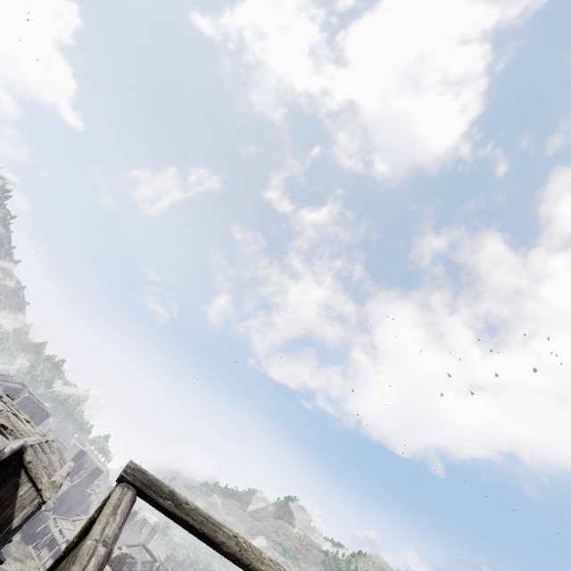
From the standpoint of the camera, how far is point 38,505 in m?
11.0

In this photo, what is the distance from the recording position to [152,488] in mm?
5977

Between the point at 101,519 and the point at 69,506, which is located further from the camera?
the point at 69,506

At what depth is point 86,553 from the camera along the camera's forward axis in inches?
164

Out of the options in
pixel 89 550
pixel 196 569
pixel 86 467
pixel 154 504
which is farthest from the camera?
pixel 196 569

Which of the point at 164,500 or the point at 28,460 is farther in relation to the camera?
the point at 28,460

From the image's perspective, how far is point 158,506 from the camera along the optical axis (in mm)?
5922

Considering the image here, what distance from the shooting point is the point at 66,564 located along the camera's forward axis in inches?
219

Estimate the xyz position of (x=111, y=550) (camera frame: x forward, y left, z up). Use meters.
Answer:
(4.55, 2.77, -4.22)

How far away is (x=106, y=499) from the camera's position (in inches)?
232

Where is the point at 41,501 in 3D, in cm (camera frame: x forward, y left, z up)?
(1107, 946, -839)

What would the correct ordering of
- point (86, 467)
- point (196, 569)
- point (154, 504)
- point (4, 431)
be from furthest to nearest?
point (196, 569), point (86, 467), point (4, 431), point (154, 504)

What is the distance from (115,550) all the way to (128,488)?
22.3 meters

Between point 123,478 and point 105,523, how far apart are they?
1171mm

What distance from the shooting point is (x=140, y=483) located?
19.5 ft

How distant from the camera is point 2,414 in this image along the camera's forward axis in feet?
42.8

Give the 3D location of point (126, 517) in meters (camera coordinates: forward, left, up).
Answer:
(5.22, 2.91, -4.24)

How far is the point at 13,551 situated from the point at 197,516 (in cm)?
4287

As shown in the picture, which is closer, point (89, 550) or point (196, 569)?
point (89, 550)

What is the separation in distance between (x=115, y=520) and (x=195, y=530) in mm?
1815

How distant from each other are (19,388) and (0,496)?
49.5 m

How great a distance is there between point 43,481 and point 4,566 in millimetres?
29865

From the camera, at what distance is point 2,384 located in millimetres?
49969
